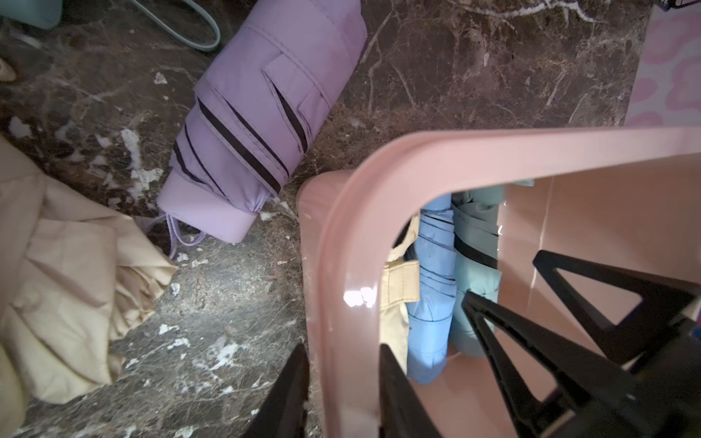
sideways and up-down TCP shift to the lilac umbrella at column 257, row 125 (m): left: 0.05 and up: 0.07
